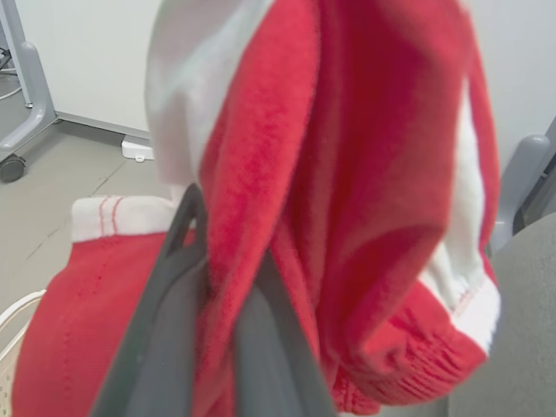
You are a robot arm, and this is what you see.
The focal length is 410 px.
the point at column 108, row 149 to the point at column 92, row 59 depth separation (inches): 6.2
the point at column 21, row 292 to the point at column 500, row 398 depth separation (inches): 9.8
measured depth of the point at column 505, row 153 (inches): 26.9
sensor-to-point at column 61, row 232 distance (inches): 27.9
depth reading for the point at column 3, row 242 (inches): 26.7
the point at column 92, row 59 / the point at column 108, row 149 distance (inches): 8.9
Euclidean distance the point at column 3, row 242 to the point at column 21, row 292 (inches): 5.1
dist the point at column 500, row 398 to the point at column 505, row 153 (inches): 17.3
